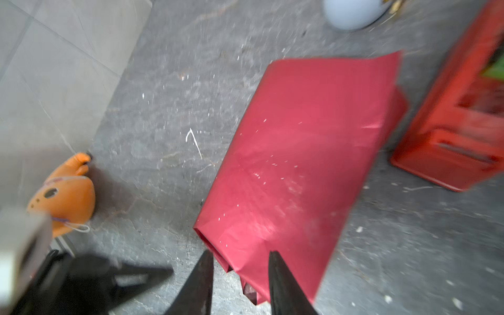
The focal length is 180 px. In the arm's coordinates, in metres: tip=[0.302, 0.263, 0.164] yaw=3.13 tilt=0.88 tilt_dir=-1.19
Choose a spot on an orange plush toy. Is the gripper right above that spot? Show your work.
Orange plush toy: at (63, 198)
Where the gripper would land: (272, 243)
Error right in the picture ~ -0.423 m
Error up in the picture ~ 0.061 m
Picture right, in the arm's axes = (cos(yaw), sin(yaw)) = (cos(3.13), sin(3.13)) = (-1.000, 0.012)
Picture up, in the arm's axes = (-sin(yaw), cos(yaw)) = (-0.012, -1.000)
Move = error right * picture right + error up * picture up = -0.423 * (-1.000, 0.012) + 0.061 * (-0.012, -1.000) = (0.422, -0.066) m
Target = tip + move = (0.302, 0.263) + (0.422, -0.066) = (0.724, 0.197) m
Length of the move = sqrt(0.422**2 + (-0.066)**2) = 0.427 m
Lined up (within 0.02 m)? 0.427 >= 0.02, so no
